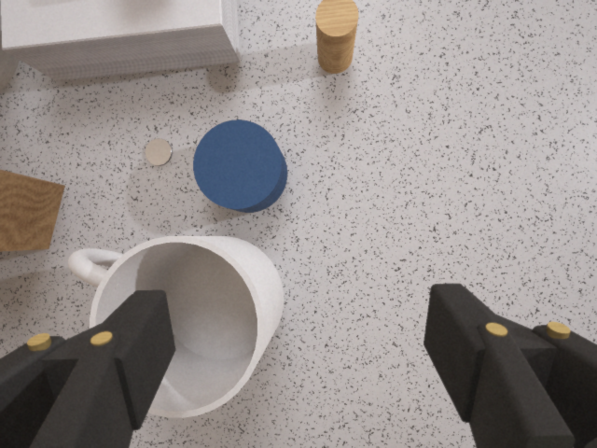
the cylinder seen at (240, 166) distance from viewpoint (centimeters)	21
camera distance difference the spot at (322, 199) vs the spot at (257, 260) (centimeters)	3
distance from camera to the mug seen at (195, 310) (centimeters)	24
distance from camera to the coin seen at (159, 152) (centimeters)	25
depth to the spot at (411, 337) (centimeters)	23
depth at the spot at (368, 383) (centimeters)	24
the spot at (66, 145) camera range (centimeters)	26
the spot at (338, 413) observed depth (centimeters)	24
